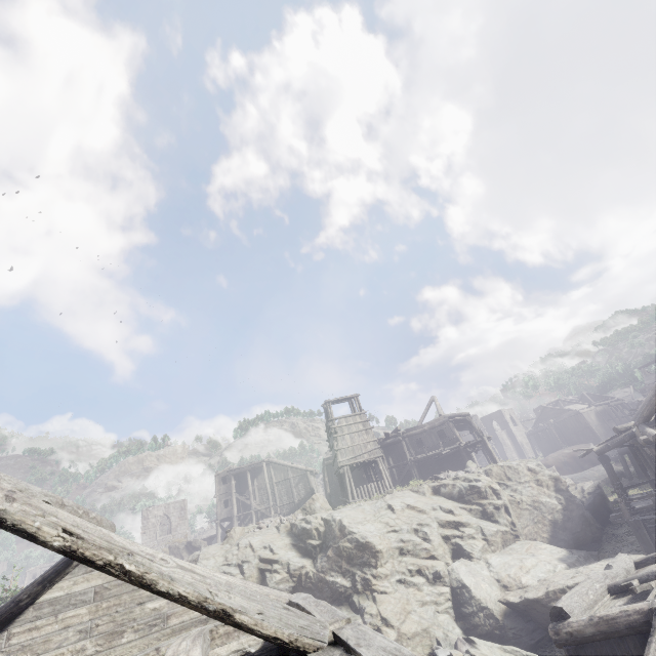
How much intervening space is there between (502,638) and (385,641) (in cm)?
1338

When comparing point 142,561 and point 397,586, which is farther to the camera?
point 397,586

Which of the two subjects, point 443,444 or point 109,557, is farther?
point 443,444

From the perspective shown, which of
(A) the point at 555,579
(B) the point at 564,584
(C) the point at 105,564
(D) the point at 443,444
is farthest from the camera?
(D) the point at 443,444

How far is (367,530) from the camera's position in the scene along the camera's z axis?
15.9 m

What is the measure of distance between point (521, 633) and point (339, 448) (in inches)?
610

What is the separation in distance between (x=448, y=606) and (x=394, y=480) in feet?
62.5

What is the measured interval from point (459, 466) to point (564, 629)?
25331 mm

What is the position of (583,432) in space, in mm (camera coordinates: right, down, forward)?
(41567, 16910, 53312)

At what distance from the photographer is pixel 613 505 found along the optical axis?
81.0 ft

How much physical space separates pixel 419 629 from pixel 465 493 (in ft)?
27.8

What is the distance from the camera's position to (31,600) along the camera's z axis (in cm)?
711

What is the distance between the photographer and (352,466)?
85.7 feet

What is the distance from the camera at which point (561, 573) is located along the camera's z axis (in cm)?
1328

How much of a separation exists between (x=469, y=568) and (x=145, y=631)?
1385cm

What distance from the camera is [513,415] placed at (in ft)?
254

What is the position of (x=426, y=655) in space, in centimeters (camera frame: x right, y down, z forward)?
(376, 1246, 1248)

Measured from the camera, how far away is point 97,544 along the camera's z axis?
435 cm

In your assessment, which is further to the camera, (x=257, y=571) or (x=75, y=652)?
(x=257, y=571)

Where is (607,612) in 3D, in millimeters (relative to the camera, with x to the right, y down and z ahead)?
(6014, 6125, 7062)

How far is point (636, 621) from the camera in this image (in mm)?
6594

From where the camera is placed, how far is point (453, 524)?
56.6 feet

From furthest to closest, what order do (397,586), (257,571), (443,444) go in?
1. (443,444)
2. (257,571)
3. (397,586)
